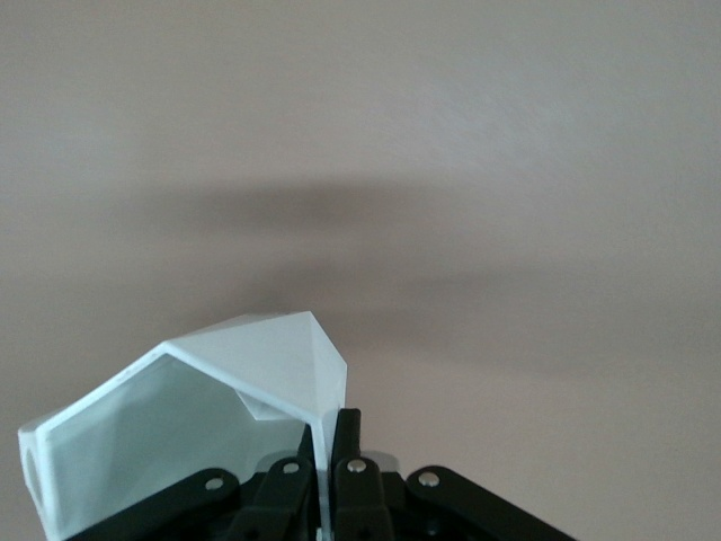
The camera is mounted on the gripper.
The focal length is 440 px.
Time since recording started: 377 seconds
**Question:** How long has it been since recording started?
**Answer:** It has been 377 seconds since recording started.

**Question:** Quick one: depth of pixel x=596, y=352? (in cm) Leave out the unit.
**Answer:** 29.8

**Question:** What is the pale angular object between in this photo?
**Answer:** One wall of it is between the gripper's fingers.

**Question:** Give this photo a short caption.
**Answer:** Gripper holding a faceted object

**Question:** The point @ x=192, y=418 is how far from the camera? (in cm) Leave out the unit.
**Answer:** 17.8

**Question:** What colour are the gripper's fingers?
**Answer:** The gripper's fingers are black.

